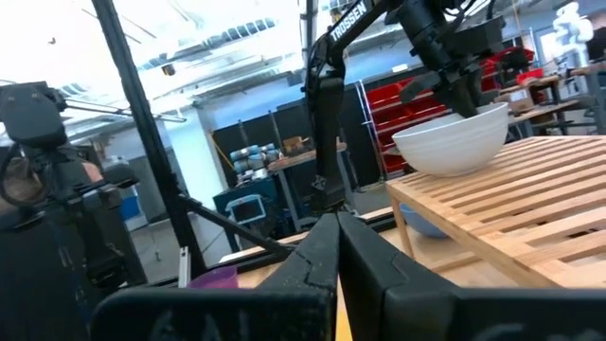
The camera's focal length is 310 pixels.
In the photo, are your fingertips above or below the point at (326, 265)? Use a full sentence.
The fingertips appear above the point at (326, 265) in the photo.
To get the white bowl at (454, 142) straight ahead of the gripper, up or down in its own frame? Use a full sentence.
In the tool frame, pointing straight at the white bowl at (454, 142) requires the gripper to move down.
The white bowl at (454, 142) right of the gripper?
yes
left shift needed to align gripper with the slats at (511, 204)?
no
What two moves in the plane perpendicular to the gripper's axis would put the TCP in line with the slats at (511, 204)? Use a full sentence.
In the gripper frame, pointing the fingers straight at the slats at (511, 204) calls for a shift of 16.8 centimetres to the right and 6.3 centimetres down.
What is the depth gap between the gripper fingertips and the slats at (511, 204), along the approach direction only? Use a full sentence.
In the pointing direction, the distance still to close between the jaws and the slats at (511, 204) is 14.0 centimetres.
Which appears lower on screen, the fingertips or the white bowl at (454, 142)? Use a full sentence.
In the photo, the fingertips appear lower than the white bowl at (454, 142).
